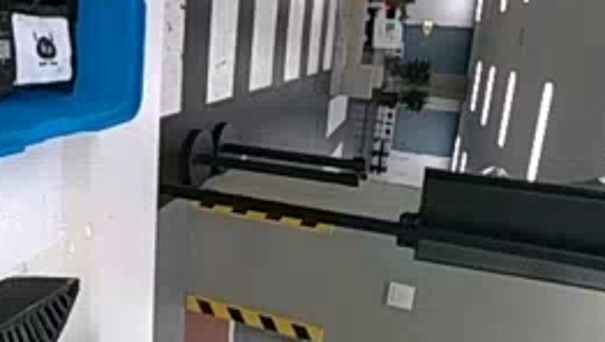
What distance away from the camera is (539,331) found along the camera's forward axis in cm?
244.6

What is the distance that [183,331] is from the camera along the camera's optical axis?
2866mm

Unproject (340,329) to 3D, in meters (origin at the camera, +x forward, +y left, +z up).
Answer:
(2.658, -0.188, -0.812)

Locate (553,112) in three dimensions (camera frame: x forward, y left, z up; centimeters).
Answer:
(574.3, -276.7, 66.5)

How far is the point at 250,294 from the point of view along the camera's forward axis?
2.74 metres

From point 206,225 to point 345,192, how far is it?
2.663ft

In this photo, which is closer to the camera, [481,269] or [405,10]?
[481,269]

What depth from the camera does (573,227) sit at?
65.73 inches

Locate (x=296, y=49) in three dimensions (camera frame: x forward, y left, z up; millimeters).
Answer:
(4512, 61, 1110)

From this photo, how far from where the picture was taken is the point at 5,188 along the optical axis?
0.43 metres

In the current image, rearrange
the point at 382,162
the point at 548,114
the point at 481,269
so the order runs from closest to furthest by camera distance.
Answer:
the point at 481,269 < the point at 548,114 < the point at 382,162

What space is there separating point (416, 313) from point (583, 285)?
3.032 ft

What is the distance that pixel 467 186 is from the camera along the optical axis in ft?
5.72

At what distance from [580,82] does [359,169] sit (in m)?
3.37

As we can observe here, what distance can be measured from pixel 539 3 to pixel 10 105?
779.2 cm

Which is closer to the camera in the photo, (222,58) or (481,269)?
(481,269)

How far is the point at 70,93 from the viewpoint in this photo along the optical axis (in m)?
0.46

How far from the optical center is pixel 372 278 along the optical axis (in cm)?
257.3

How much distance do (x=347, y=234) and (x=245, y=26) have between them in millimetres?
1500

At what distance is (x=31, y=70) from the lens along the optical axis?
1.263 ft

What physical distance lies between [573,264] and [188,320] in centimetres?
209.2

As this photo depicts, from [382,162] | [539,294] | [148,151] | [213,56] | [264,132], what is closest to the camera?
[148,151]

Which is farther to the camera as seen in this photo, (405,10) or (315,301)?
(405,10)
